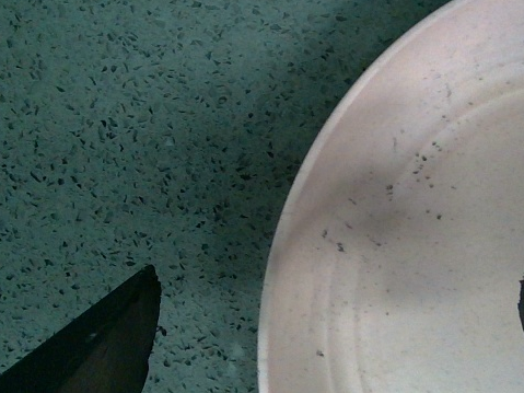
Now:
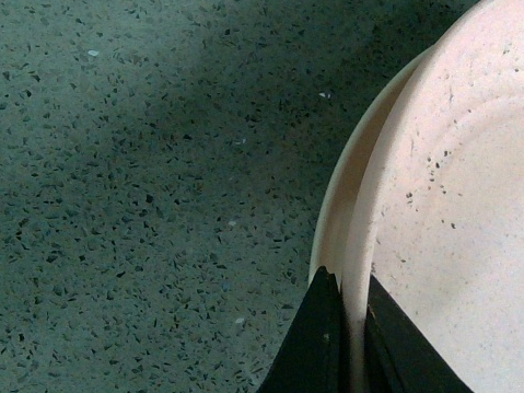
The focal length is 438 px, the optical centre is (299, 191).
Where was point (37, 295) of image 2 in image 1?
out of view
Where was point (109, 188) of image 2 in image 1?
out of view
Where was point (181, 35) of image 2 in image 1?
out of view
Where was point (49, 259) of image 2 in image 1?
out of view
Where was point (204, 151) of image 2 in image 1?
out of view
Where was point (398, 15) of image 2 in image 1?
out of view
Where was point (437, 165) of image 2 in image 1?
moved
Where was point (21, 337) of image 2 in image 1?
out of view
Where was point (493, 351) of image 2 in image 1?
out of view
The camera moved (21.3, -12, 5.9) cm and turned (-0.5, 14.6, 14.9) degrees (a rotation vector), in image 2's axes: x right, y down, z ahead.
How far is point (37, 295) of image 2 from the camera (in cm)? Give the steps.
In image 1: out of view, so can't triangulate
Depth ~ 14.2 cm
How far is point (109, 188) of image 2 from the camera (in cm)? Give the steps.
In image 1: out of view, so can't triangulate
Depth ~ 15.2 cm
